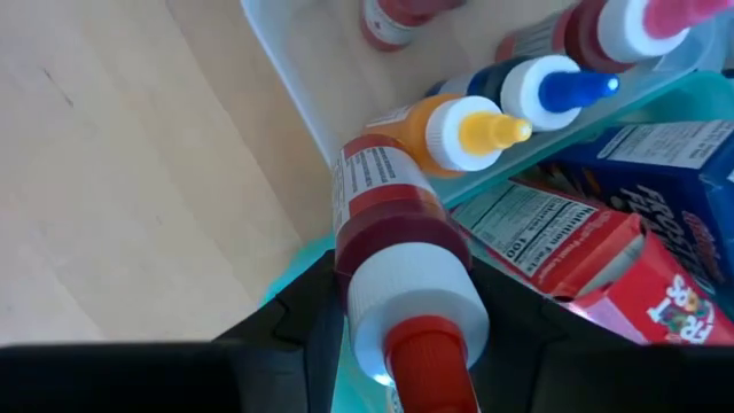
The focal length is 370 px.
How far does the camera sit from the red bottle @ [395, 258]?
About 3.0 in
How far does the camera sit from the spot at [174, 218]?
About 8.8 in
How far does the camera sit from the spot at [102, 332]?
About 9.2 in
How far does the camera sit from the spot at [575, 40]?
About 6.2 in
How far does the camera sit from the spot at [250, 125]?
About 8.6 in
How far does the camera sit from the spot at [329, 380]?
About 3.2 in
